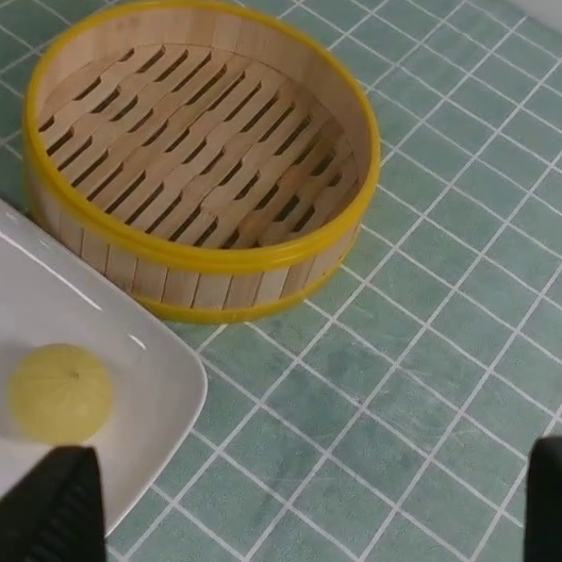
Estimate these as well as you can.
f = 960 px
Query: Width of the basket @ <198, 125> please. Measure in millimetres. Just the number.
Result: 227
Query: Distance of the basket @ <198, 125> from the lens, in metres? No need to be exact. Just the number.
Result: 0.65
